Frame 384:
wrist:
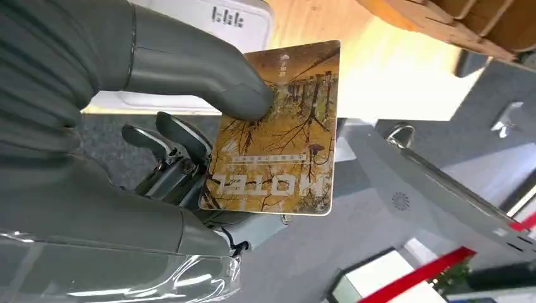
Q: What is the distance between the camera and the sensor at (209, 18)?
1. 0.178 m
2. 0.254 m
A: 1
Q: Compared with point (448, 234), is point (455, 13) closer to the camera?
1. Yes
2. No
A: 1
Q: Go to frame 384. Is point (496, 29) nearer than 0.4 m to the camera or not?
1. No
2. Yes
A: 2
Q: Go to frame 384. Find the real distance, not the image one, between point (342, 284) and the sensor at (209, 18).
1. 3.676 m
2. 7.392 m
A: 1
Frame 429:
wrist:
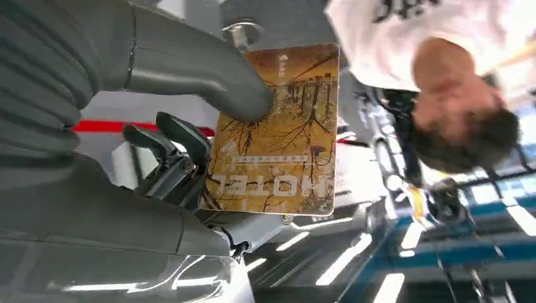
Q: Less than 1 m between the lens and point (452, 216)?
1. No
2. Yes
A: 1
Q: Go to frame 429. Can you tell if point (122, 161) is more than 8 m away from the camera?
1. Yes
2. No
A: 2
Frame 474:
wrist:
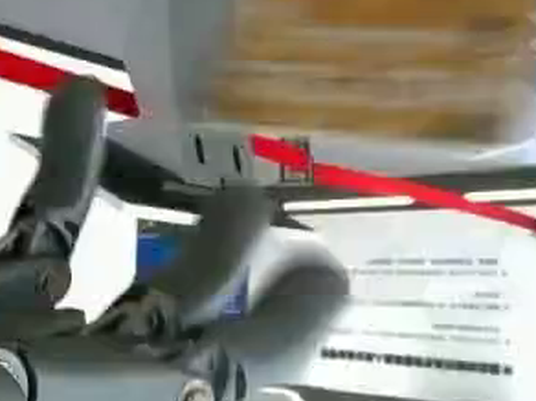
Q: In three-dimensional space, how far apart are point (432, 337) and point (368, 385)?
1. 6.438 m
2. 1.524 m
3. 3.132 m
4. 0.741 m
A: 4
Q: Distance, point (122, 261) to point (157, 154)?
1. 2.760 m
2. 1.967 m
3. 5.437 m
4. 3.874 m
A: 1
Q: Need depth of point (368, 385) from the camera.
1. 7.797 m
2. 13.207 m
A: 1
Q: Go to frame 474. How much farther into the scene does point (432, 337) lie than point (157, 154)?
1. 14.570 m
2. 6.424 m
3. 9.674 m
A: 2
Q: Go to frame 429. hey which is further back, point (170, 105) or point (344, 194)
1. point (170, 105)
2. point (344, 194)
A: 2
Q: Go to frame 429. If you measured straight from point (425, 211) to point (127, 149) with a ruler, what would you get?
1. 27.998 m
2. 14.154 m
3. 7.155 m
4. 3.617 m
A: 4
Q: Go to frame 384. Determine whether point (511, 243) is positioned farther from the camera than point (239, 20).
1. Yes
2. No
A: 1
